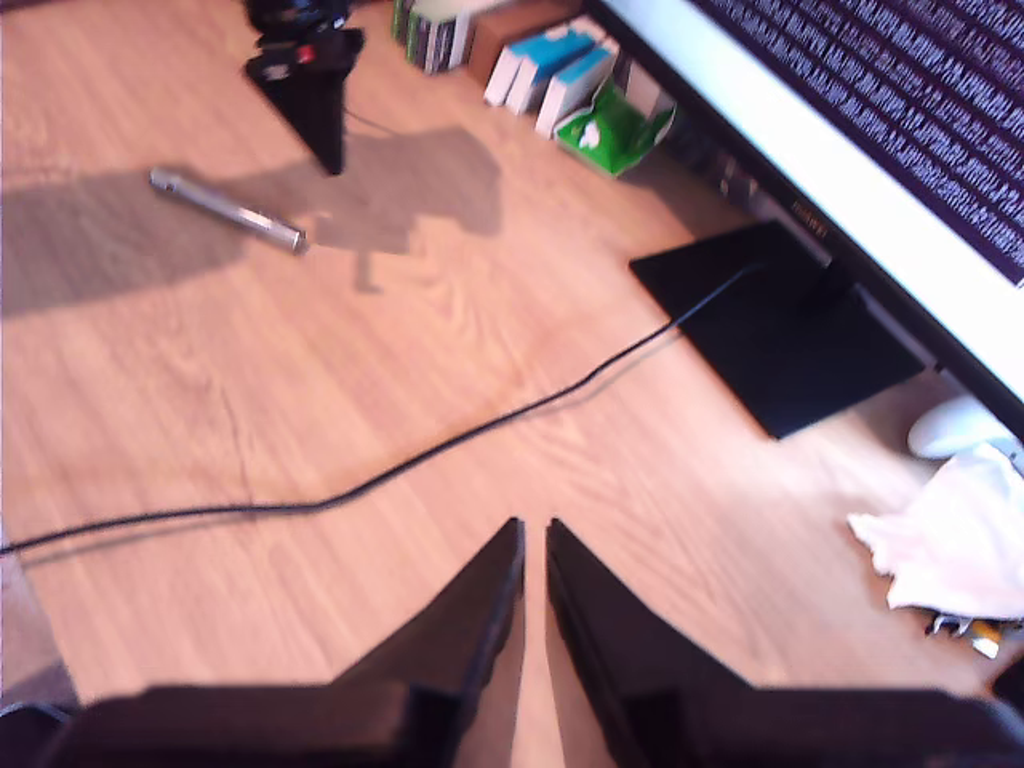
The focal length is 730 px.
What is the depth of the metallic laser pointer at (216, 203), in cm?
50.4
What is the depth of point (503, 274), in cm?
55.1
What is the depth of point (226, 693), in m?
0.057
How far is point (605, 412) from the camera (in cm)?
49.4
